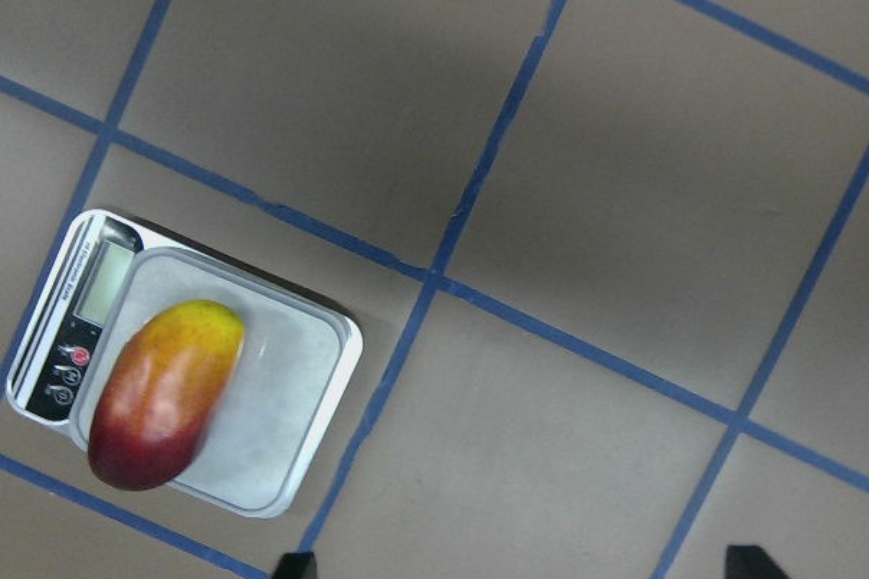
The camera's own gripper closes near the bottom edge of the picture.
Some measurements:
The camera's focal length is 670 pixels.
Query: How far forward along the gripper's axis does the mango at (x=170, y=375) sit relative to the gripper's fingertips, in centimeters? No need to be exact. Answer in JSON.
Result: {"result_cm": 24}
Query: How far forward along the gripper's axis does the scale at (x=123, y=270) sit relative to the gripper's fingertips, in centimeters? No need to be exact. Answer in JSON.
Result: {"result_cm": 28}
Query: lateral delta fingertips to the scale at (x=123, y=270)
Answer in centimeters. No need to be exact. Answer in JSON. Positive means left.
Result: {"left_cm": 24}
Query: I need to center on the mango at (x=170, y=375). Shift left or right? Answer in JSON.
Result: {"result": "left"}
